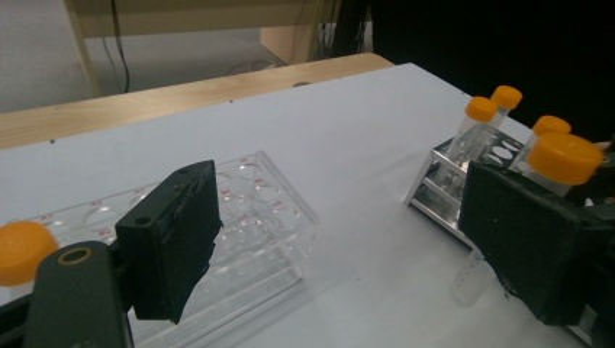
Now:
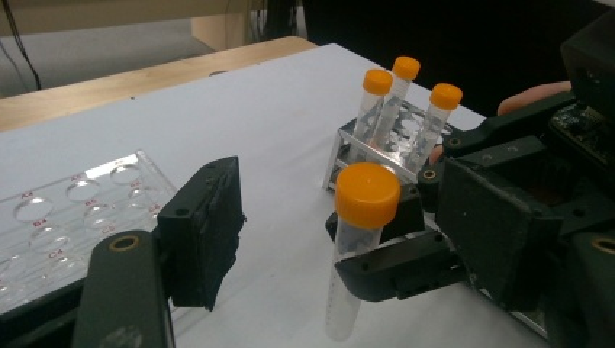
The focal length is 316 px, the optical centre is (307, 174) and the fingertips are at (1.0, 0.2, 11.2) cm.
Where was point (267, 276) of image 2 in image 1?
[353, 279]
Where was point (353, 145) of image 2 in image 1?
[442, 166]
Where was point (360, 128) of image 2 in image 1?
[454, 150]
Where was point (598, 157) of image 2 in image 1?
out of view
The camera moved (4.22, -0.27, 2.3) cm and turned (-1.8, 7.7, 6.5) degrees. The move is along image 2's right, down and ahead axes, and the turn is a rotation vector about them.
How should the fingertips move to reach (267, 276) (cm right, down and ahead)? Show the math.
Same point in image 1: (353, 279)
Lens distortion: small
Without the rotation = (353, 279) rotated by (1.8, -7.7, -6.5) degrees = (321, 263)
Parallax in x = 321 - 267 = 54 px
Pixels from centre = 321 - 307 = 14 px
Depth = (focal length * move right - pixels from centre * move ahead) / parallax = (316 * 4.22 - 14 * 2.3) / 54 = (1333.52 - 32.2) / 54 = 1301.32 / 54 = 24.1 cm
Right of the camera = (x - centre x) * depth / focal length = (267 - 307) * 24.1 / 316 = -3.1 cm
Down from the camera = (y - centre y) * depth / focal length = (276 - 174) * 24.1 / 316 = 7.8 cm
From the fingertips = (right, down, depth) - fingertips = (-3.1, 7.8, 24.1) - (1.0, 0.2, 11.2) = (-4.1, 7.6, 12.9) cm
Between the fingers? no
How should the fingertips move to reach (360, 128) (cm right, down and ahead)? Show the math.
Same point in image 1: (454, 150)
Lens distortion: small
Without the rotation = (454, 150) rotated by (1.8, -7.7, -6.5) degrees = (402, 128)
Parallax in x = 402 - 360 = 42 px
Pixels from centre = 402 - 307 = 95 px
Depth = (focal length * move right - pixels from centre * move ahead) / parallax = (316 * 4.22 - 95 * 2.3) / 42 = (1333.52 - 218.5) / 42 = 1115.02 / 42 = 26.5 cm
Right of the camera = (x - centre x) * depth / focal length = (360 - 307) * 26.5 / 316 = 4.4 cm
Down from the camera = (y - centre y) * depth / focal length = (128 - 174) * 26.5 / 316 = -3.9 cm
From the fingertips = (right, down, depth) - fingertips = (4.4, -3.9, 26.5) - (1.0, 0.2, 11.2) = (3.4, -4.1, 15.3) cm
Between the fingers? no
